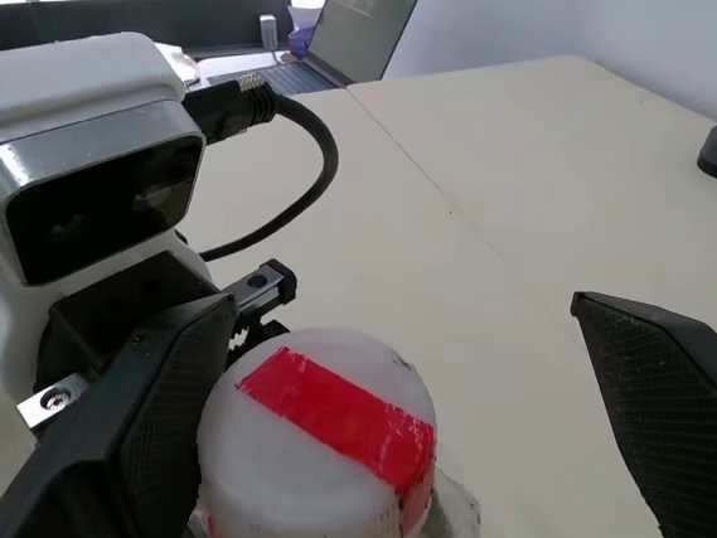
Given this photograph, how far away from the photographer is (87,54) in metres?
0.098

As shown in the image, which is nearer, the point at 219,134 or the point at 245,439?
the point at 245,439

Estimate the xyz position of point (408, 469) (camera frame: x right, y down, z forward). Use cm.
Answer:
(0.8, 3.1, 7.6)

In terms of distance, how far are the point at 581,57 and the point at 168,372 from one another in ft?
2.812

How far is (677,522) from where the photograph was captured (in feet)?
0.228

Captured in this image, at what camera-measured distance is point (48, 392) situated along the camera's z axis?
0.117 m

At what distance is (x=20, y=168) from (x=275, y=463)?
2.58 inches

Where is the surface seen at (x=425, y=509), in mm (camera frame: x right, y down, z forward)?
(11, 39, 80)

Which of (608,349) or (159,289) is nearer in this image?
(608,349)

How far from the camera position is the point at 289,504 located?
73 mm

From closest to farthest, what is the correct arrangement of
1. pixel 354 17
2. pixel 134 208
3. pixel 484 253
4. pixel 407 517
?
pixel 407 517, pixel 134 208, pixel 484 253, pixel 354 17

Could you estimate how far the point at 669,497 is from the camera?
7.1 centimetres

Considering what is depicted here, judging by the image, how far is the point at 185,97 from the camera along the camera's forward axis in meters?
0.120

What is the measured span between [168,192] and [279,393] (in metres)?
0.057

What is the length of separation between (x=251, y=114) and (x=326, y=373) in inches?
3.14

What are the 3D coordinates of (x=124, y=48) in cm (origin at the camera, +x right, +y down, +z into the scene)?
(-4.9, -4.6, 10.2)

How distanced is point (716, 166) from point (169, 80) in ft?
1.818

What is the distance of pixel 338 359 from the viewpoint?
3.54 inches

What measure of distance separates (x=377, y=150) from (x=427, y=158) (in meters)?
0.057

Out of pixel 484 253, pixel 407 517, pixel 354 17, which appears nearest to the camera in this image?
pixel 407 517

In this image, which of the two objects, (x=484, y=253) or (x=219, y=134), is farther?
(x=484, y=253)

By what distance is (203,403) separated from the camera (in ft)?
0.268

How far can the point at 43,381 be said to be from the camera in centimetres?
13.4
